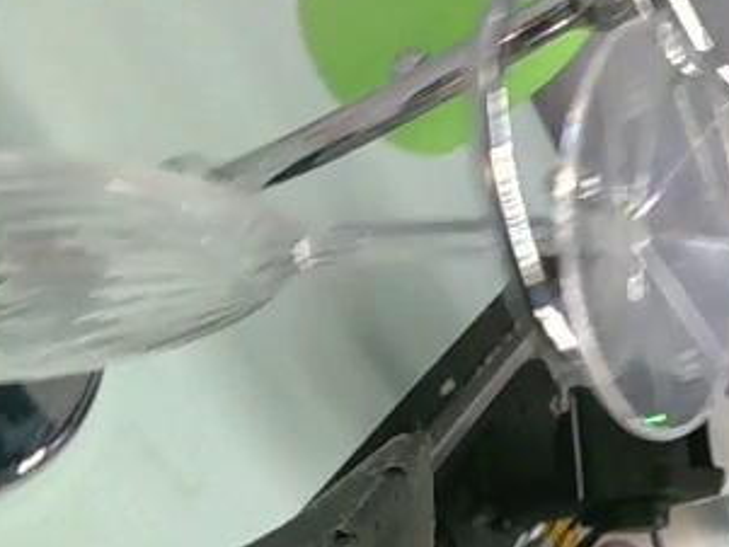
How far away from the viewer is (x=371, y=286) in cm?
61.8

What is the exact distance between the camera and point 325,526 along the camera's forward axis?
10.5 centimetres

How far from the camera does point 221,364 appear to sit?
0.52m

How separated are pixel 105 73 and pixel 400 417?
23.6 centimetres

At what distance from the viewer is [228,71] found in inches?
22.94

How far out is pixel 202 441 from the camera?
19.76 inches

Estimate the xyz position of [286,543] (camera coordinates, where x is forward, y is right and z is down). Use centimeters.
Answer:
(10.2, -0.7, 2.6)

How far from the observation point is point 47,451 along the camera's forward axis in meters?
0.43

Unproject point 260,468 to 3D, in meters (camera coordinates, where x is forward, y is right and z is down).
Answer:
(0.522, -0.048, 0.094)

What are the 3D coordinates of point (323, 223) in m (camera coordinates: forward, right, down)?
(0.602, -0.020, -0.027)

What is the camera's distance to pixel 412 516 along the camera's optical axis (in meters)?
0.13

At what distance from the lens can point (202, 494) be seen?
49.4cm

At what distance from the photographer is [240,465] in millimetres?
515
